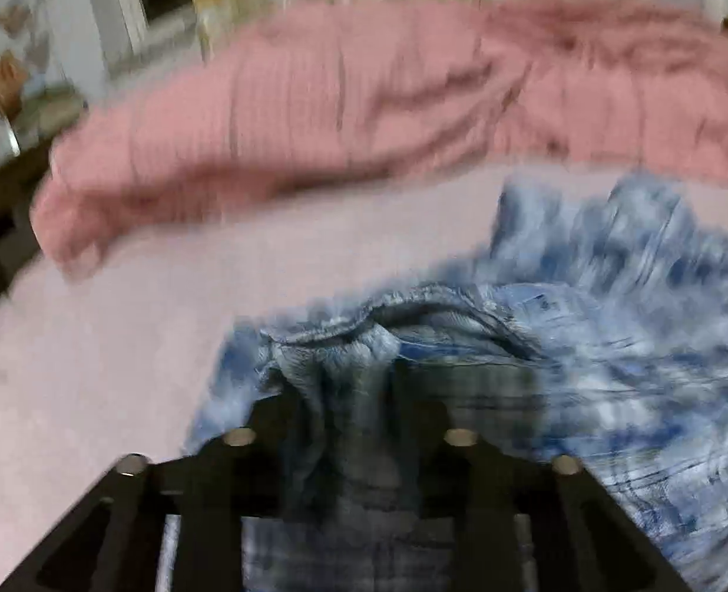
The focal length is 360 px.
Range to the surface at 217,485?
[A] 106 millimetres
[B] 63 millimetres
[B] 63 millimetres
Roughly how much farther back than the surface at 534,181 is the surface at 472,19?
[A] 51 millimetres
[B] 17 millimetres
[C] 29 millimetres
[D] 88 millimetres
[D] 88 millimetres
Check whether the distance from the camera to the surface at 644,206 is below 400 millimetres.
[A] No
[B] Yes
[B] Yes
